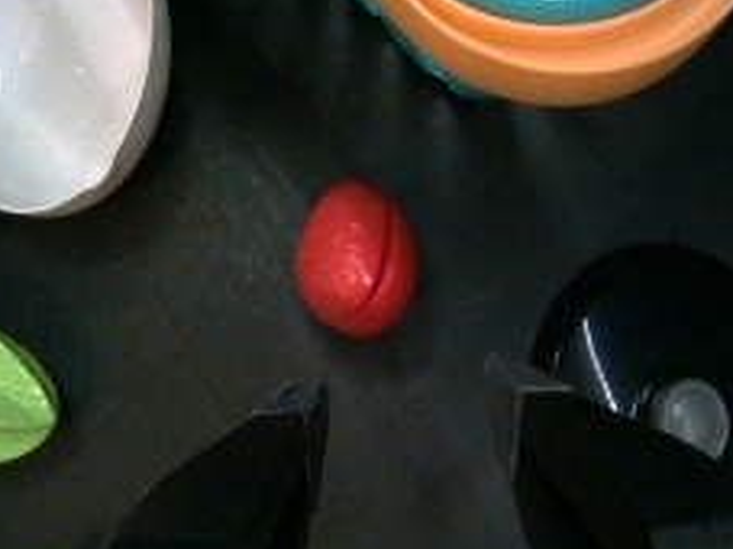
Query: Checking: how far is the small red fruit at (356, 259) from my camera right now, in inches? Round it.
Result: 8 inches.
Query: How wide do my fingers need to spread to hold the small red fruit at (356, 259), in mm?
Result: 51 millimeters.
